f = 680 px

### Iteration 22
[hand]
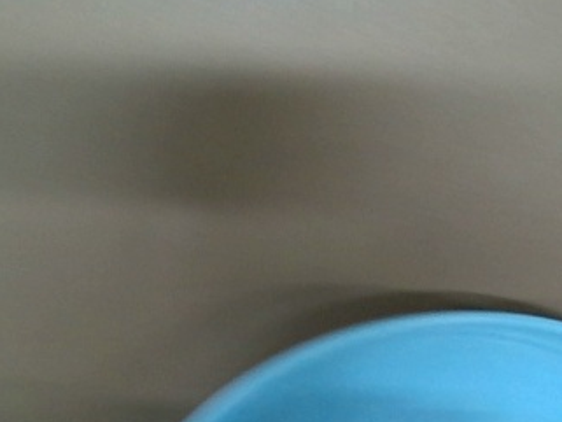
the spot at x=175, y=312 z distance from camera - 0.196 meters
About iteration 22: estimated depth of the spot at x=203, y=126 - 0.184 meters

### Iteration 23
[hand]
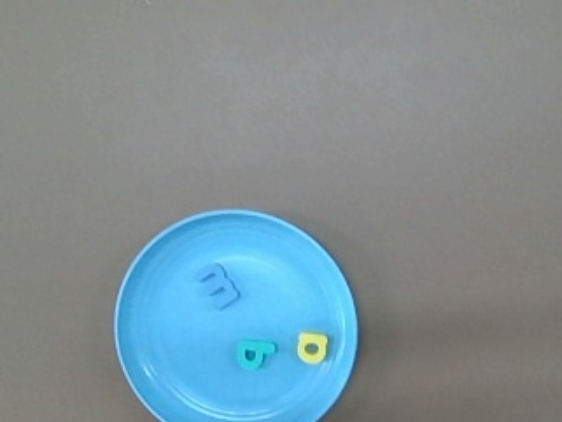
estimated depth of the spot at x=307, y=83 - 0.556 meters

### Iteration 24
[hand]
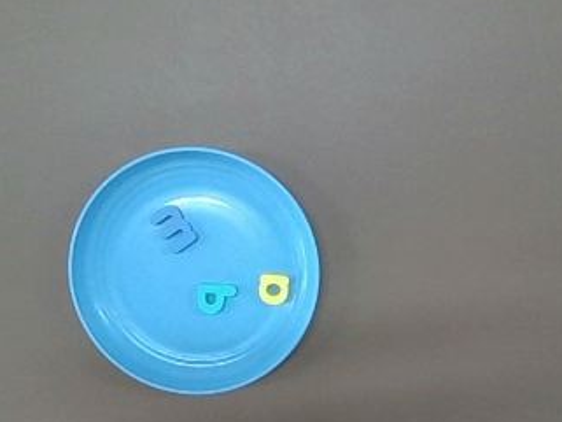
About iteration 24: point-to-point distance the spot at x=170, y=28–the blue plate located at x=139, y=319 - 0.232 meters
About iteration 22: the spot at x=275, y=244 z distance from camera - 0.191 meters
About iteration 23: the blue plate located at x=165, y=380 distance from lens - 0.562 meters
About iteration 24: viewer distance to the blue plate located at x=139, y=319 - 0.557 meters
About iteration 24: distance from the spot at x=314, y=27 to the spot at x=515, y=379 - 0.335 meters
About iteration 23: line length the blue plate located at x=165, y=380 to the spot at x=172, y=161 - 0.182 meters
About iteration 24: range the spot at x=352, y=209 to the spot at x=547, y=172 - 0.162 meters
